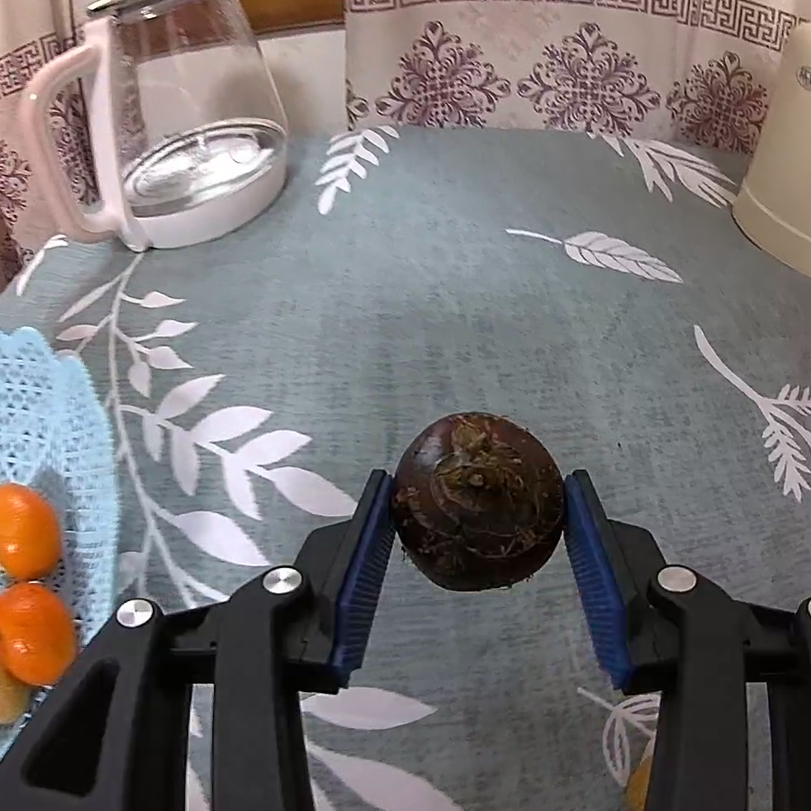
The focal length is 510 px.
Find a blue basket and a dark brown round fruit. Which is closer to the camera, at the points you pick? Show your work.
Blue basket: pixel (42, 437), depth ≈ 16.8 cm
Dark brown round fruit: pixel (478, 489), depth ≈ 10.8 cm
Comparison: 10.8 < 16.8
Answer: dark brown round fruit
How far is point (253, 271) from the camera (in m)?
0.288
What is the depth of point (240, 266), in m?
0.293
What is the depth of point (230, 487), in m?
0.188
